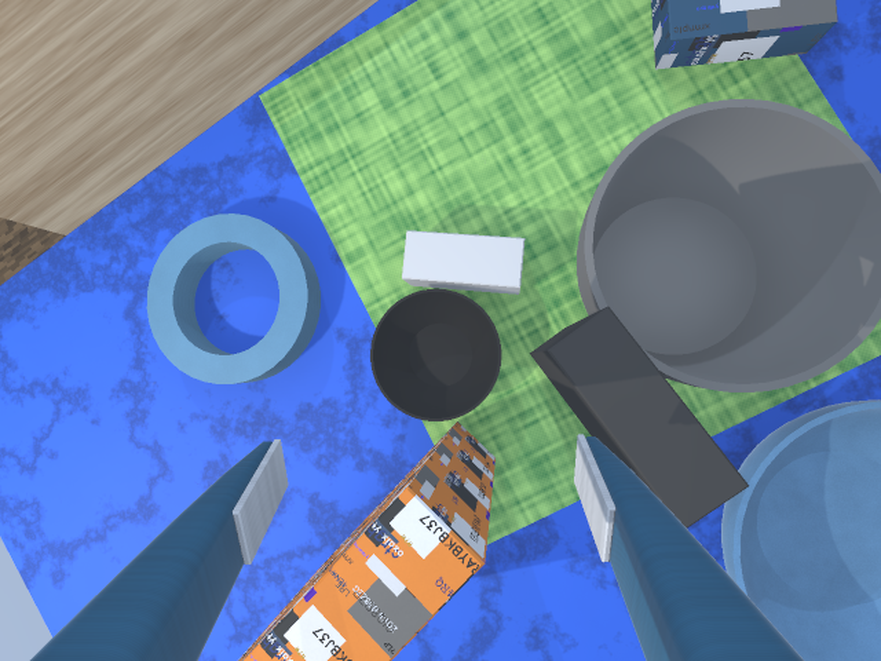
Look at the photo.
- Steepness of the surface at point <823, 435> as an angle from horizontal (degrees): 37 degrees
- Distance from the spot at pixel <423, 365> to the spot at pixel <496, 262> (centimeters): 8.6 centimeters
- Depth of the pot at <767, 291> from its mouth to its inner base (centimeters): 9.1 centimeters
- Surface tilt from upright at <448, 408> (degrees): 31 degrees
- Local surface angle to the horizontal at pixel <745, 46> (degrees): 90 degrees
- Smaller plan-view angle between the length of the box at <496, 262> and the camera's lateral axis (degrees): 6 degrees
